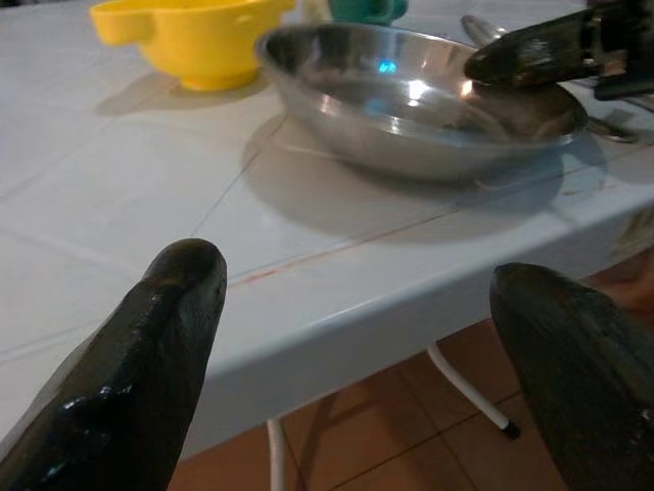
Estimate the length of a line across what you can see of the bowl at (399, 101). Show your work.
Actual size: about 13.2 cm
Endpoints: (268, 74), (573, 139)
Apparent size = sqrt((573 - 268)^2 + (139 - 74)^2) = 312 px
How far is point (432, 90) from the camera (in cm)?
25.8
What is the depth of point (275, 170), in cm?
20.9
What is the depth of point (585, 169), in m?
0.200
